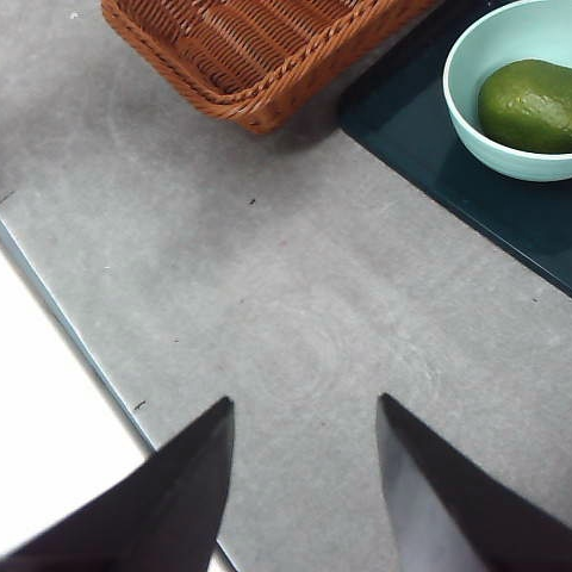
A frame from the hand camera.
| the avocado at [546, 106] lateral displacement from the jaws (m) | 0.14 right |
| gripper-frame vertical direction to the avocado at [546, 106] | up |
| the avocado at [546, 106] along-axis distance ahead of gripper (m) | 0.21 |
